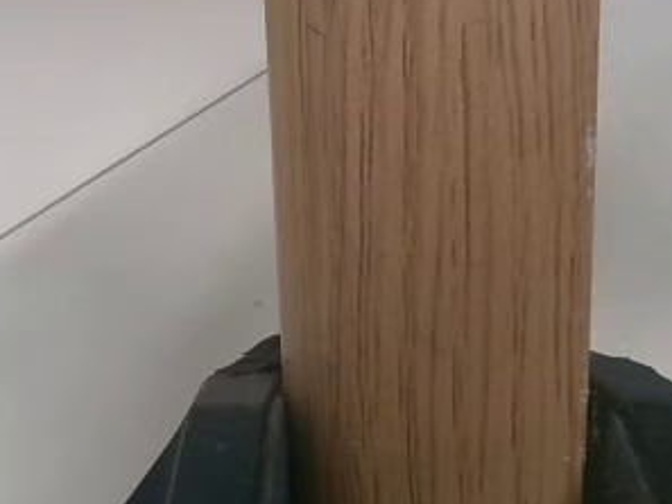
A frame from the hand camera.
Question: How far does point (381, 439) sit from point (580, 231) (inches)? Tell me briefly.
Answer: Straight line: 1 in.

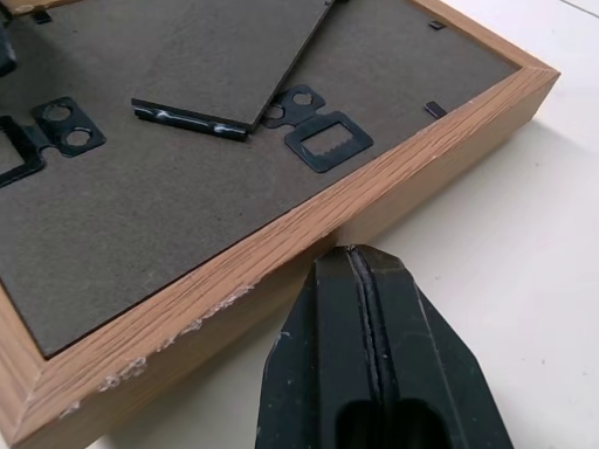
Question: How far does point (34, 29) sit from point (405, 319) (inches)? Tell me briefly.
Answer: Straight line: 5 in.

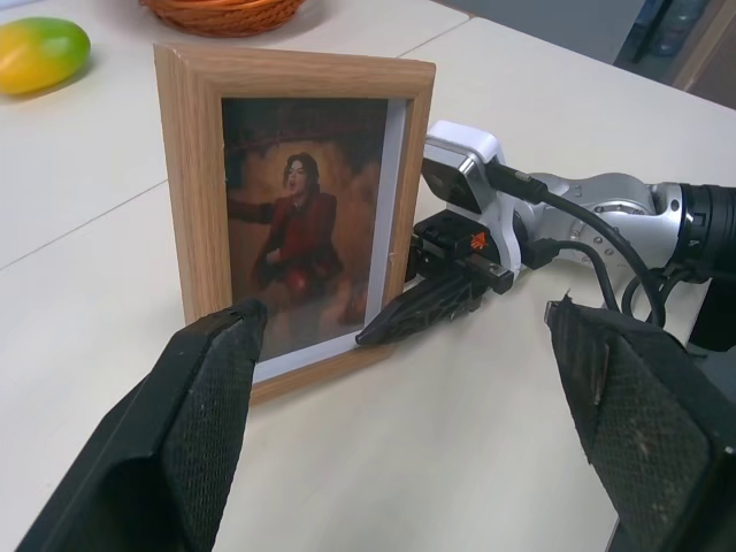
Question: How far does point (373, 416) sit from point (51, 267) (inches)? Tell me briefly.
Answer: Straight line: 9 in.

